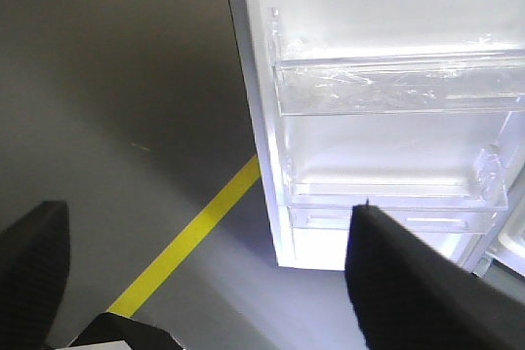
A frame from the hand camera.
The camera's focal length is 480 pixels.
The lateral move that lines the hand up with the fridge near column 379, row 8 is 0.164 m to the right.
